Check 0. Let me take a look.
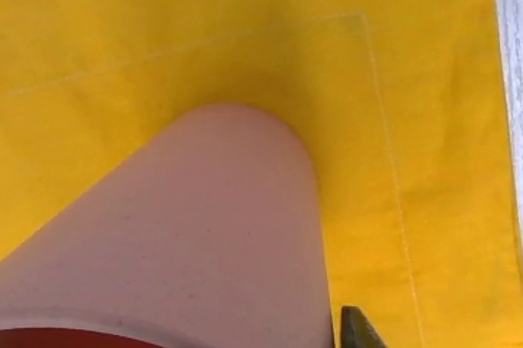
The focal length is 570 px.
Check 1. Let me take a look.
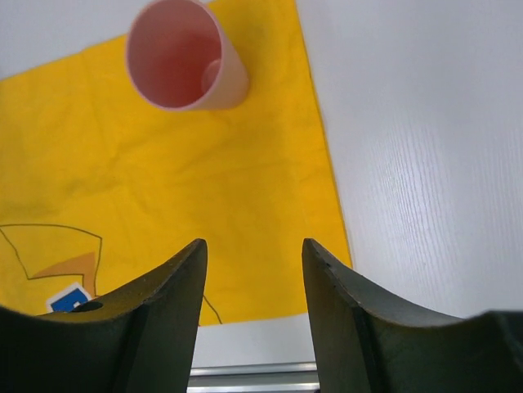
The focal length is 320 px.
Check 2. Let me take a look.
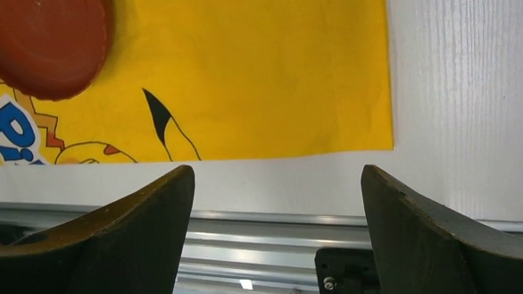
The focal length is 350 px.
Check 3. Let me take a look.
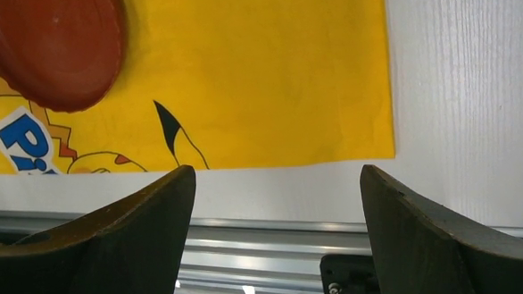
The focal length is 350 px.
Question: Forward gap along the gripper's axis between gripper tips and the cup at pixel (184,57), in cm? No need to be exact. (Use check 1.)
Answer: 24cm from the fingertips.

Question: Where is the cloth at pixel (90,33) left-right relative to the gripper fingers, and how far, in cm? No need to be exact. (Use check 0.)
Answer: It's 8cm to the left.

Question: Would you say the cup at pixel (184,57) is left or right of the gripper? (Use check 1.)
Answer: From what I can see, left.

